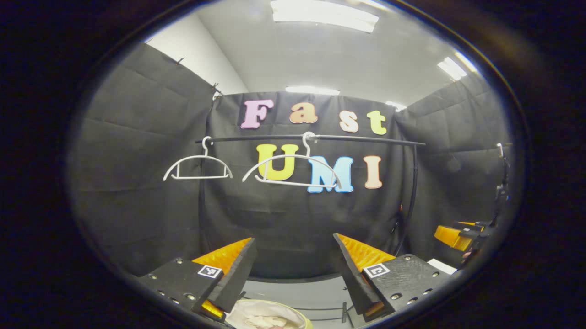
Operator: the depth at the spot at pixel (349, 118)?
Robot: 1165 mm
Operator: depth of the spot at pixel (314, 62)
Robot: 1757 mm
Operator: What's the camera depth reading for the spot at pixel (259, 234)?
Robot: 1009 mm
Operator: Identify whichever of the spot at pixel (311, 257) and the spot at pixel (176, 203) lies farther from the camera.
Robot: the spot at pixel (311, 257)
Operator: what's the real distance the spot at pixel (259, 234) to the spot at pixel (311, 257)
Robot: 502 mm
